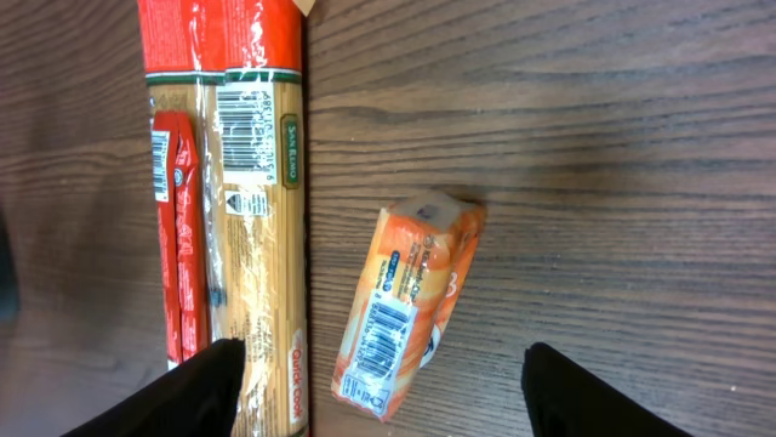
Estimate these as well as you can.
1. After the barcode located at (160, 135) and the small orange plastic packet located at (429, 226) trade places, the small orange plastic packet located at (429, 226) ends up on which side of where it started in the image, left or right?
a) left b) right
a) left
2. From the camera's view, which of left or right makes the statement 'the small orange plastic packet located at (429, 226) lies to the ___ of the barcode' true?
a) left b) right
b) right
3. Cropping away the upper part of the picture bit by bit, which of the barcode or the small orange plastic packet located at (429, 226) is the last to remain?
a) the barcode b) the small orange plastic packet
b) the small orange plastic packet
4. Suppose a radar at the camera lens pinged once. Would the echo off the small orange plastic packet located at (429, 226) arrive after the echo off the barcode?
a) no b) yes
a) no
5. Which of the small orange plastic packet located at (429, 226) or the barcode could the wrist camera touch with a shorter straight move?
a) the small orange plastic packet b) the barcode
a) the small orange plastic packet
